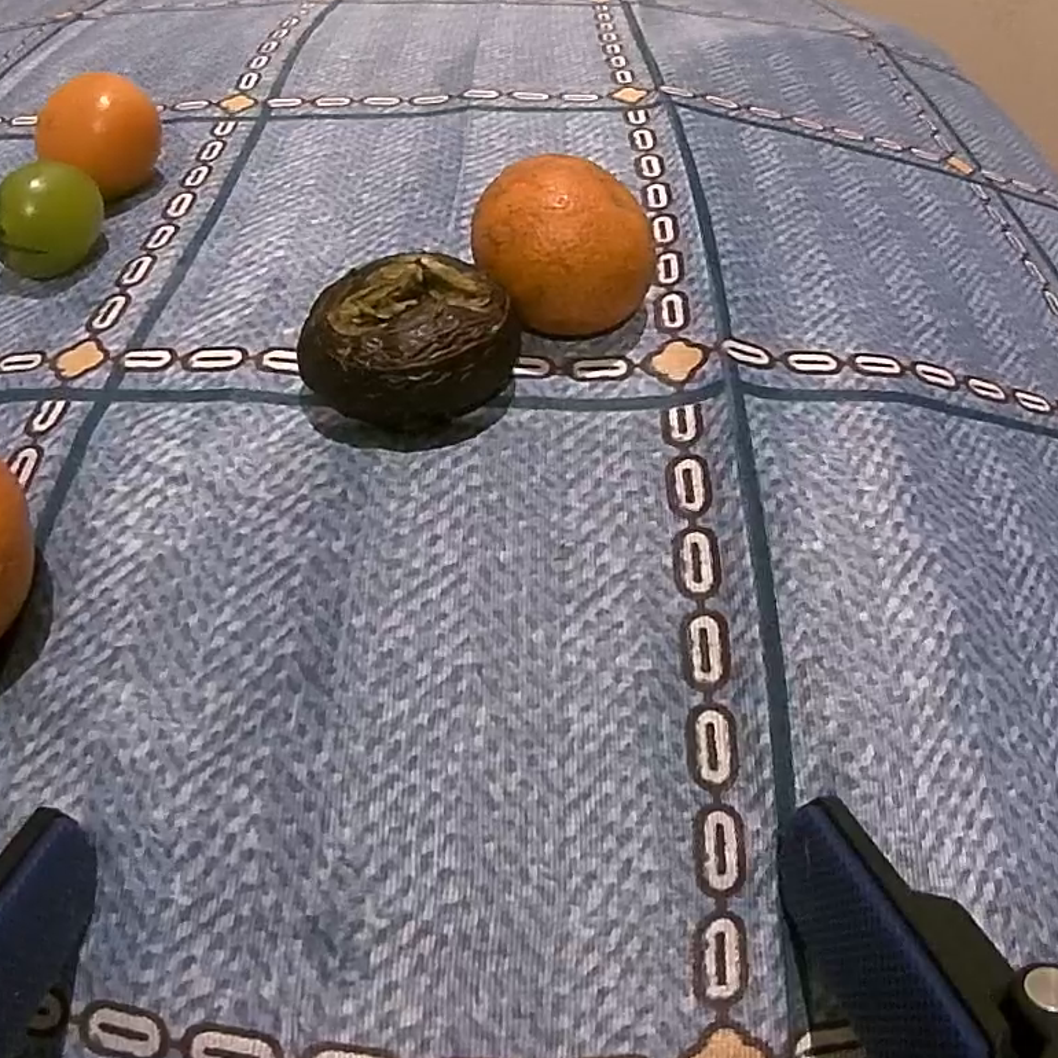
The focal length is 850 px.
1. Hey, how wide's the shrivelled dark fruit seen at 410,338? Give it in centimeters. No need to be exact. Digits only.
4
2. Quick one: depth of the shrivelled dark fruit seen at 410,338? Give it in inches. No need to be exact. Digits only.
6
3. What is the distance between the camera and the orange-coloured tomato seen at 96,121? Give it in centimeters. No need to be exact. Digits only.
19
